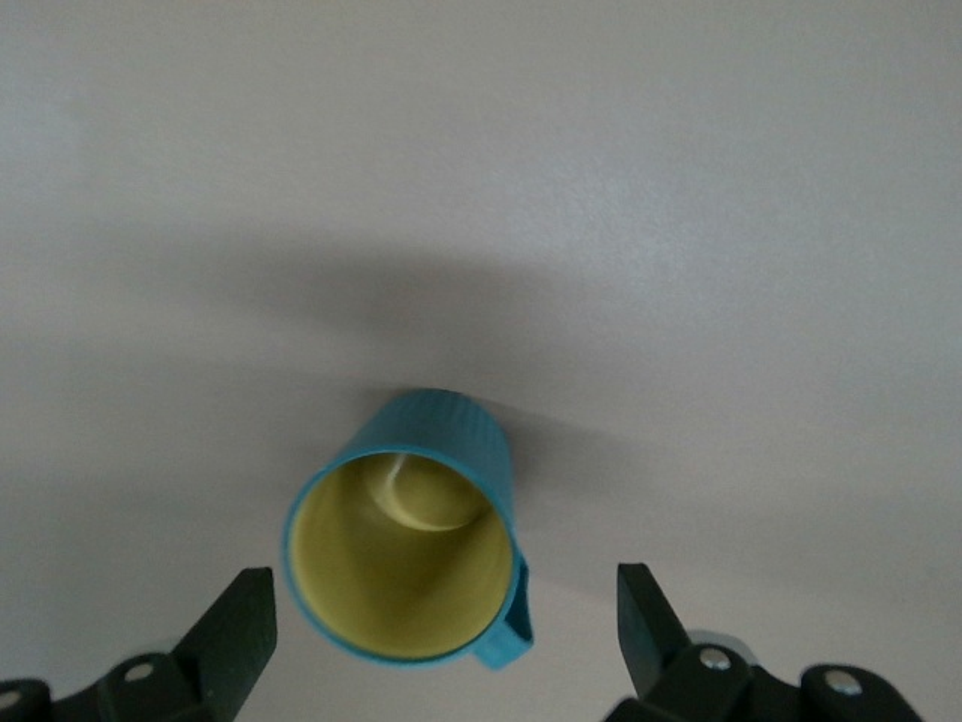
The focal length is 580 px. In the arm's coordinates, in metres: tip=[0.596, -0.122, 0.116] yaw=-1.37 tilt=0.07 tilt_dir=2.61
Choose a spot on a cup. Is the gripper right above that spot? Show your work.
Cup: pixel (376, 518)
Spot straight below the gripper: (471, 446)
Offset right in the picture ≈ -0.044 m
Offset up in the picture ≈ -0.032 m
Picture right, in the arm's axes = (cos(yaw), sin(yaw)) = (cos(-1.37), sin(-1.37)) = (0.199, -0.980)
Picture up, in the arm's axes = (-sin(yaw), cos(yaw)) = (0.980, 0.199)
Move = offset right × picture right + offset up × picture up = -0.044 × (0.199, -0.980) + (-0.032) × (0.980, 0.199) = (-0.040, 0.037) m
New position = tip + move = (0.596, -0.122) + (-0.040, 0.037) = (0.556, -0.085) m
Length of the move = √((-0.040)² + 0.037²) = 0.054 m
Lined up (within 0.02 m)? 0.054 ≥ 0.02, so no
